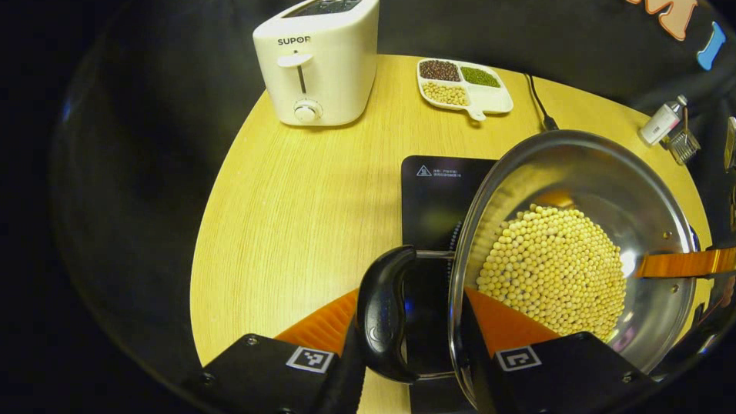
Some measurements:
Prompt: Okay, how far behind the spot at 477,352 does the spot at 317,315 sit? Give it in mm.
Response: Estimated 38mm.

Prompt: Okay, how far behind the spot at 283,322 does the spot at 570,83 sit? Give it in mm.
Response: Estimated 147mm.

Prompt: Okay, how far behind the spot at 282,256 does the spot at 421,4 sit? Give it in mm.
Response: Estimated 44mm.

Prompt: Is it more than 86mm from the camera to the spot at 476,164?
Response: Yes.

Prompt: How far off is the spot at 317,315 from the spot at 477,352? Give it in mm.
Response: Roughly 73mm.

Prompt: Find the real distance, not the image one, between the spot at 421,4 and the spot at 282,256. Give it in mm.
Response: ~478mm

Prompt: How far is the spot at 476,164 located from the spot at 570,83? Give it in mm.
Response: Just about 467mm.

